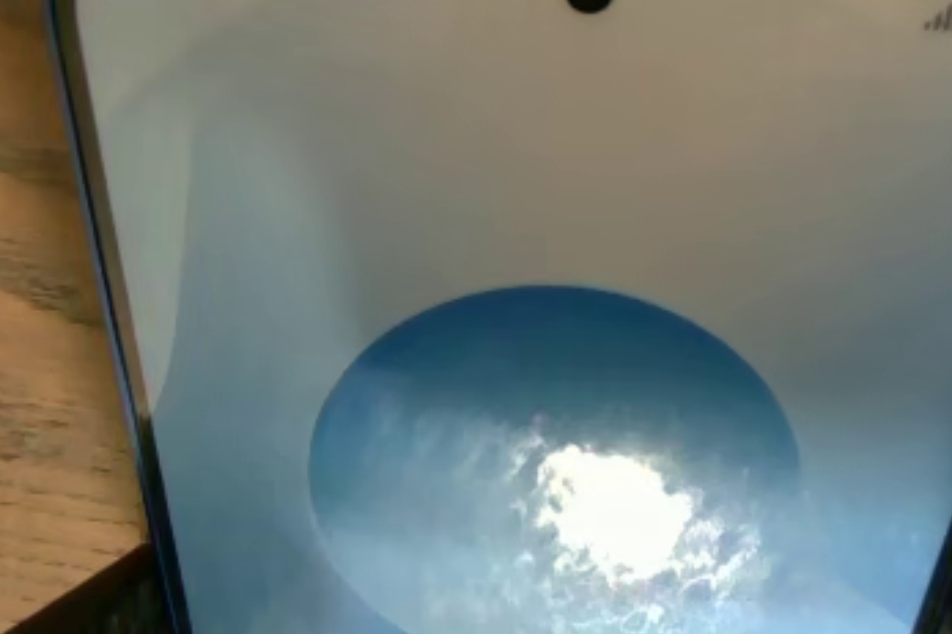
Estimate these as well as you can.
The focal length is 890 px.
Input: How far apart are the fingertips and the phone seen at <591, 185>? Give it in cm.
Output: 5.0 centimeters
